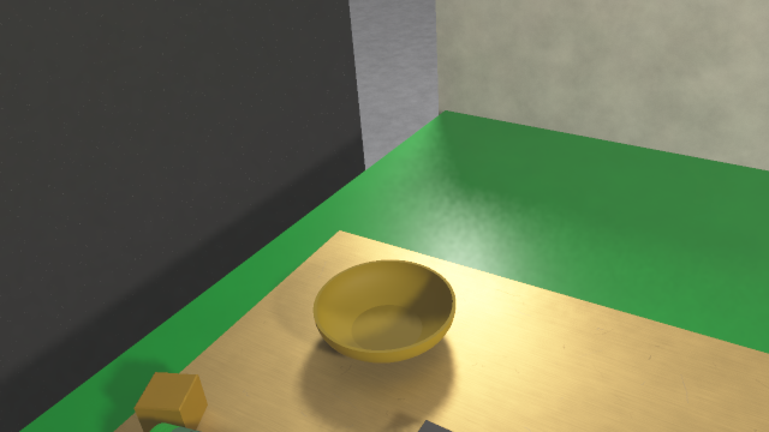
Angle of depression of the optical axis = 32 degrees
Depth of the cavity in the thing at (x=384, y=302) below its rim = 3.1 cm
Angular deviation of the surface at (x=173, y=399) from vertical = 90 degrees
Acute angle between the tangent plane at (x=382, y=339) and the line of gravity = 90 degrees
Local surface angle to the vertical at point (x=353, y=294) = 53 degrees
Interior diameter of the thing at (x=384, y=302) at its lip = 12.3 cm
